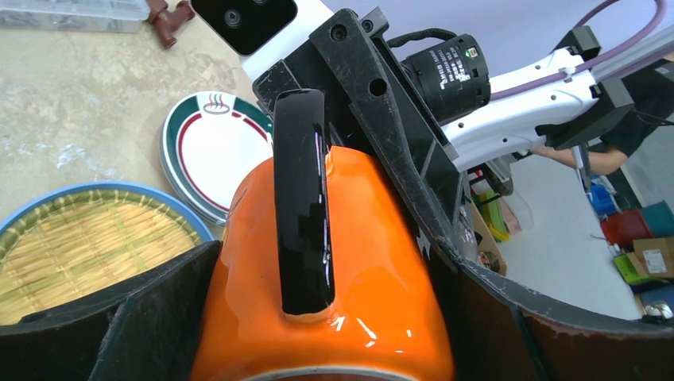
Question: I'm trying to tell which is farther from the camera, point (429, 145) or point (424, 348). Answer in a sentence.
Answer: Point (429, 145) is the more distant one.

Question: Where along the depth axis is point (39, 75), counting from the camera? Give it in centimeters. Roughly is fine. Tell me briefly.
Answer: 35 cm or so.

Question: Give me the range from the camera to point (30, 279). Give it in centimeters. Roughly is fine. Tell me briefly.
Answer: Roughly 27 cm from the viewpoint.

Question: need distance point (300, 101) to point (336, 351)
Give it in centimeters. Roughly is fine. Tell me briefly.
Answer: 6 cm

